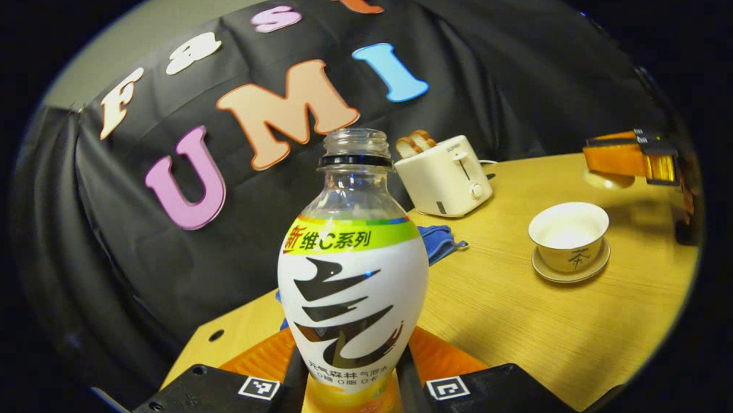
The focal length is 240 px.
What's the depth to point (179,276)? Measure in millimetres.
554 mm.
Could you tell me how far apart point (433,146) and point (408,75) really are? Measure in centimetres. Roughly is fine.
46 cm.
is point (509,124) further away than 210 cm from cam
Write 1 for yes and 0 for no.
0
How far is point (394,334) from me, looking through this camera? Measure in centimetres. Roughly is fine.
8 cm.
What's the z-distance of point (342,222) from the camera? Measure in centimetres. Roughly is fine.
8 cm.
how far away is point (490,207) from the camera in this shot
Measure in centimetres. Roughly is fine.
47 cm.
